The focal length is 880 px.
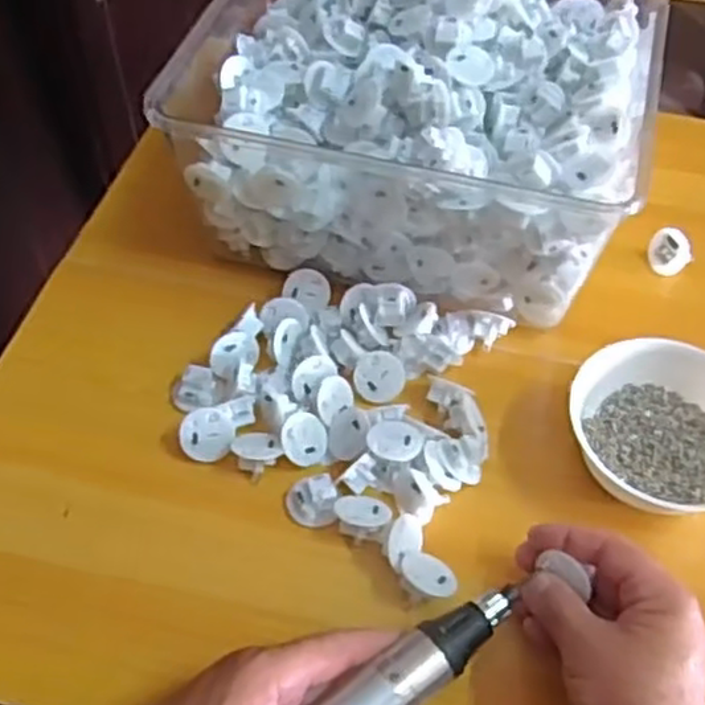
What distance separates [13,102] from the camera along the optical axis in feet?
2.539

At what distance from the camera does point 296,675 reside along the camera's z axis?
408 millimetres

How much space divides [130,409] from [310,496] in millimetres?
136

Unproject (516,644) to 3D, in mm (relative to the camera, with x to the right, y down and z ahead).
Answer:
(89, 158, 473)

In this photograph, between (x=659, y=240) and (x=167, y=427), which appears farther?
(x=659, y=240)

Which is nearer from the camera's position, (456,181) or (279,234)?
(456,181)

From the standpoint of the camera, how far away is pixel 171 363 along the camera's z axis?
0.587 meters

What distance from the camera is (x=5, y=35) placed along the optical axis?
74.1 centimetres

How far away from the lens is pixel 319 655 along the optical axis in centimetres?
41.8

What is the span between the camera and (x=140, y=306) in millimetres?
610

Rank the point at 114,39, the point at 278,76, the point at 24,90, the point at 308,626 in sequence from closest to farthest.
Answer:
the point at 308,626, the point at 278,76, the point at 24,90, the point at 114,39

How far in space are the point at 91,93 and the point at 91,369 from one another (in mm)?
392

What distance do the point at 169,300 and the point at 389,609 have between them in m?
0.265

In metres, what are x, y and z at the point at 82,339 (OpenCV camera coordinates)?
(-0.181, -0.009, 0.592)

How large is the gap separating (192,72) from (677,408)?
0.383 metres

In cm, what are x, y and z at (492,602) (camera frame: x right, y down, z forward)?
(7.1, 12.7, 44.6)

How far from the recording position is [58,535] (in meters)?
0.506

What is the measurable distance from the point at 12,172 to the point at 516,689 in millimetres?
614

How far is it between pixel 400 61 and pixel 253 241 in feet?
0.512

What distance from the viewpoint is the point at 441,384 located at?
556 mm

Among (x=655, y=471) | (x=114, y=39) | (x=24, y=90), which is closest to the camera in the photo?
(x=655, y=471)

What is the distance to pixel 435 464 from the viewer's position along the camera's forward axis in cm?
52.4

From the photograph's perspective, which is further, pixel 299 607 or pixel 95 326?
pixel 95 326
